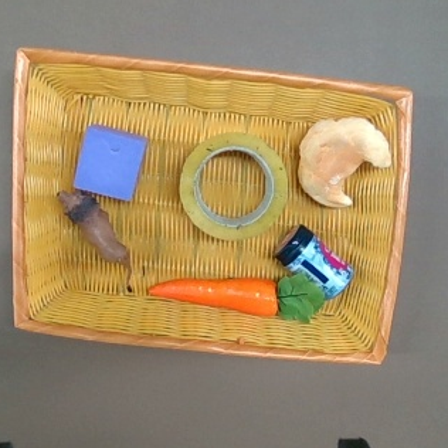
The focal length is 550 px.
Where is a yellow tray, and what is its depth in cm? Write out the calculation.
Location: (71, 292)
Edges: (13, 189), (402, 228)
Apparent size = sqrt((402 - 13)^2 + (228 - 189)^2) = 391 px
True size ≈ 39.5 cm
Distance = focal length * true size / apparent size = 550 * 39.5 / 391 = 55.6 cm
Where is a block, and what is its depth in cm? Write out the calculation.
Location: (112, 153)
Edges: (101, 195), (117, 131)
Apparent size = sqrt((117 - 101)^2 + (195 - 131)^2) = 66 px
True size ≈ 6.5 cm
Distance = focal length * true size / apparent size = 550 * 6.5 / 66 = 54.2 cm
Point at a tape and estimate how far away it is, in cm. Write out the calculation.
Location: (247, 226)
Edges: (180, 187), (287, 187)
Apparent size = 287 - 180 = 107 px
True size ≈ 11.1 cm
Distance = focal length * true size / apparent size = 550 * 11.1 / 107 = 57.1 cm
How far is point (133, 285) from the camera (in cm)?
62.2
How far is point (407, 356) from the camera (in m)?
0.641
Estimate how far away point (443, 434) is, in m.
0.654
